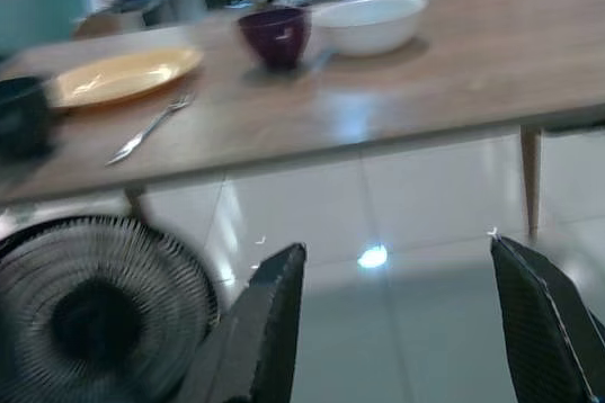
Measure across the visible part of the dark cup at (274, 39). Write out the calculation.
Actual span ≈ 6.9 cm
Opposite edges: (250, 46), (307, 32)
Span in the image = √((307 - 250)² + (46 - 32)²) = 59 px
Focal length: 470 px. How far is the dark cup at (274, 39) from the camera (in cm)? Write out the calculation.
Distance from the camera = focal length × actual span / span in the image = 470 × 6.9 / 59 = 55.0 cm
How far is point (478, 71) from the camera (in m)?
0.487
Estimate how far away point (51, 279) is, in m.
0.631
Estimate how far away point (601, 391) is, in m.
0.066
